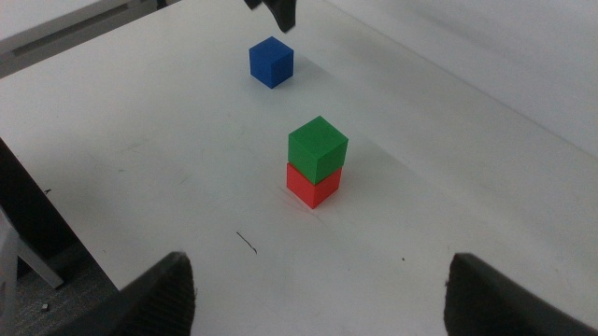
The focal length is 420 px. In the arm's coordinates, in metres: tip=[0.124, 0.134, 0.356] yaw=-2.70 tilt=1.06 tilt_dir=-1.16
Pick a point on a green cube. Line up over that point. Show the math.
Green cube: pixel (319, 143)
Going straight down, the gripper lands: below the picture
Error right in the picture ≈ 0.029 m
Error up in the picture ≈ 0.278 m
Picture right, in the arm's axes = (cos(yaw), sin(yaw)) = (cos(-2.70), sin(-2.70)) = (-0.904, -0.427)
Picture up, in the arm's axes = (-sin(yaw), cos(yaw)) = (0.427, -0.904)
Move = error right × picture right + error up × picture up = 0.029 × (-0.904, -0.427) + 0.278 × (0.427, -0.904) = (0.092, -0.264) m
Goal = tip + move = (0.124, 0.134) + (0.092, -0.264) = (0.216, -0.130) m
Distance to move = √(0.092² + (-0.264)²) = 0.280 m
Lined up already (within 0.02 m)? 0.280 ≥ 0.02, so no
